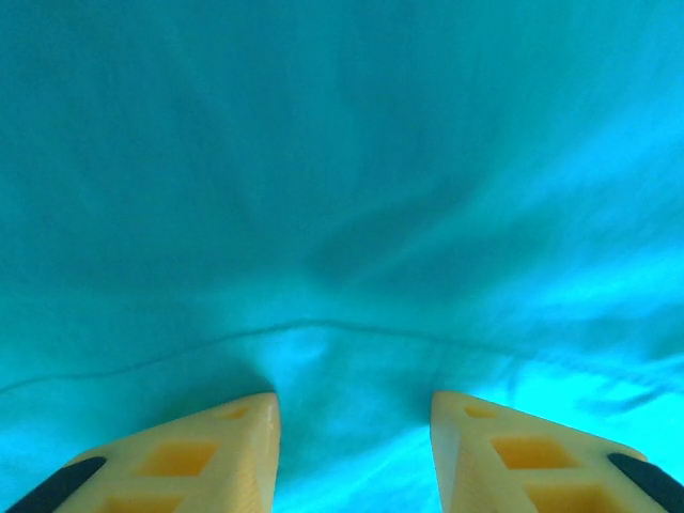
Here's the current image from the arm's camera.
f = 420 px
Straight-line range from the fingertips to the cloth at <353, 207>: 4.7 cm.
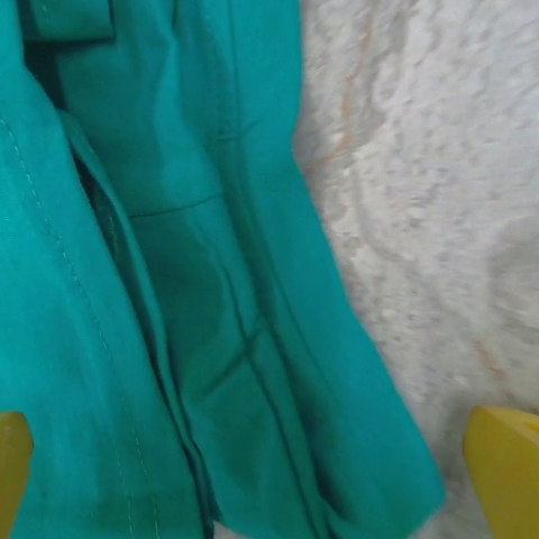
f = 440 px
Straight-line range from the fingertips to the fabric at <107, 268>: 4.7 cm.
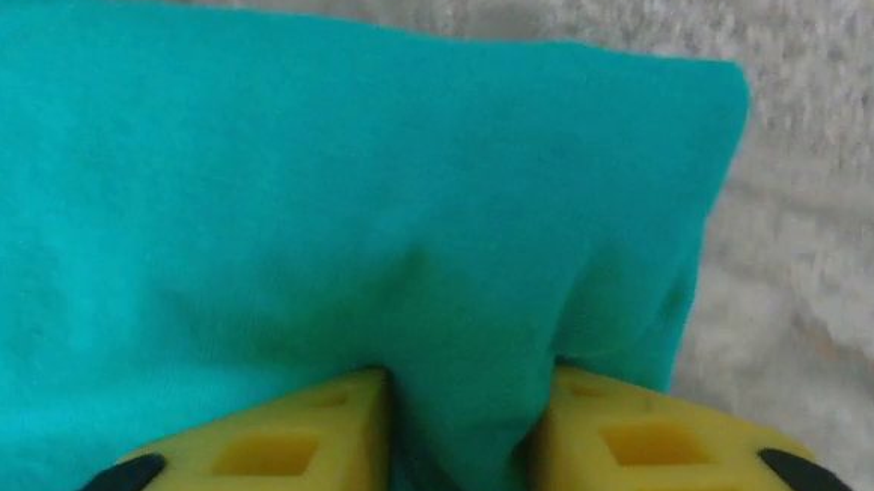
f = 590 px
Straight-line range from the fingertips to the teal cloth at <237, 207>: 4.5 cm.
